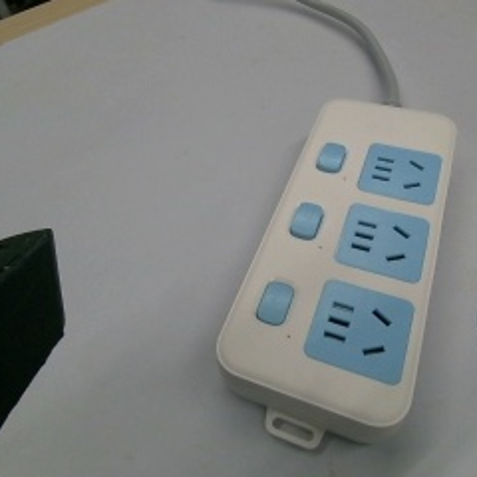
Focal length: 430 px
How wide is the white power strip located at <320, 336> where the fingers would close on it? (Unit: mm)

About 69 mm.

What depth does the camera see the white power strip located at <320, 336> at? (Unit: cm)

About 15.8 cm.

